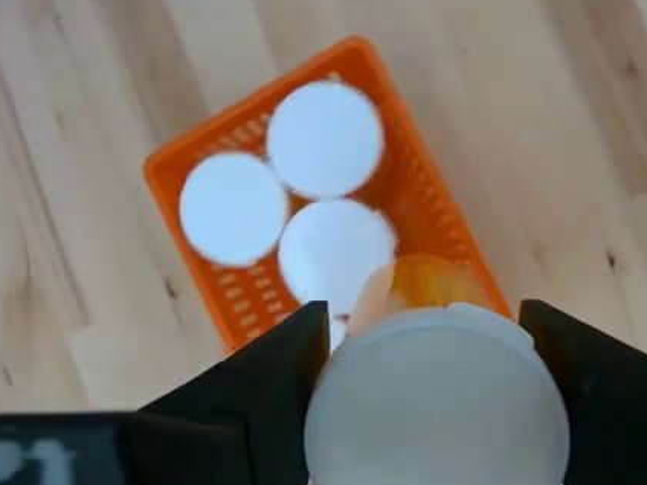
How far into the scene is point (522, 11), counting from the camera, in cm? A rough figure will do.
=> The depth is 23 cm.
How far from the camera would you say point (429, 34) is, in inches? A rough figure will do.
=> Looks like 10 in.
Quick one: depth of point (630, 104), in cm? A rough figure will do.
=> Somewhere near 22 cm.
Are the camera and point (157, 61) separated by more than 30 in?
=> No.
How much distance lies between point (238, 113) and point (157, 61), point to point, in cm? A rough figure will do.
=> Somewhere around 10 cm.
